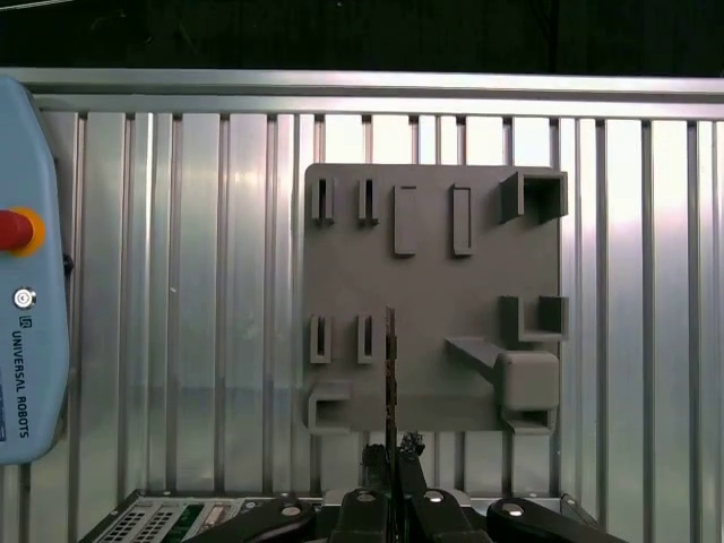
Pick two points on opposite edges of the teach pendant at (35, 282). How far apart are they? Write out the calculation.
Physical size ≈ 26.7 cm
Opposite edges: (35, 106), (35, 459)
Size in pixels = 459 - 106 = 353 px
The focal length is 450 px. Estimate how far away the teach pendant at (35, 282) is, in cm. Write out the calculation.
Depth = focal length × physical size / size in pixels = 450 × 26.7 / 353 = 34.0 cm
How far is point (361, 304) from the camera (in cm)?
36.2
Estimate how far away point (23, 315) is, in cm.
32.8
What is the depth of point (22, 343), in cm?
32.7
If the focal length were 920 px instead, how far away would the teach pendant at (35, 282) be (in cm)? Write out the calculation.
Depth = focal length × physical size / size in pixels = 920 × 26.7 / 353 = 69.6 cm
